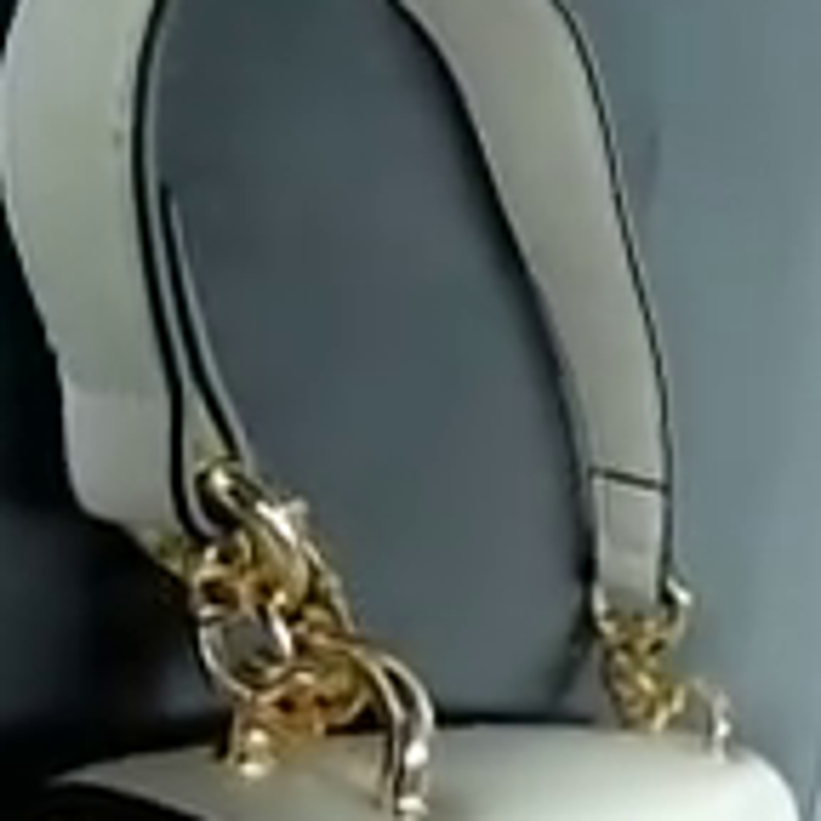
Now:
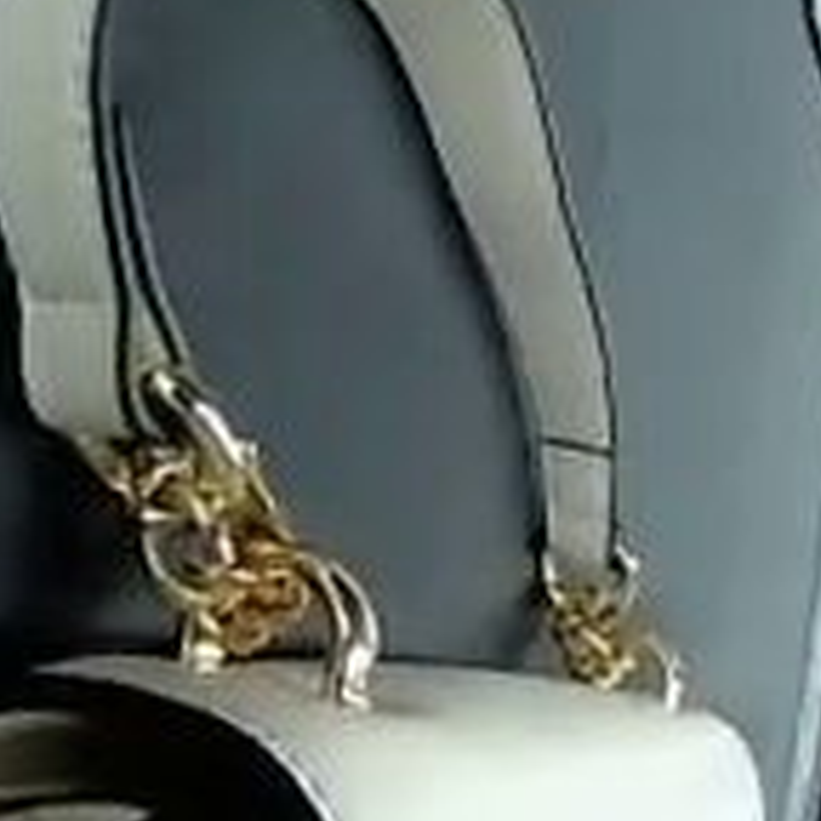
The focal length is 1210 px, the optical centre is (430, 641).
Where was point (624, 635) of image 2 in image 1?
[672, 676]
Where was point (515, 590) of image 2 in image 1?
[563, 623]
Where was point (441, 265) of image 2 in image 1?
[489, 281]
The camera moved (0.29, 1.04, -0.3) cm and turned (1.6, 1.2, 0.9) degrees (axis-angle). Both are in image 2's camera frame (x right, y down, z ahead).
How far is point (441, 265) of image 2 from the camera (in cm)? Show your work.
Match in image 1: (489, 281)
Lens distortion: too large to triangulate
Depth ≈ 21.1 cm
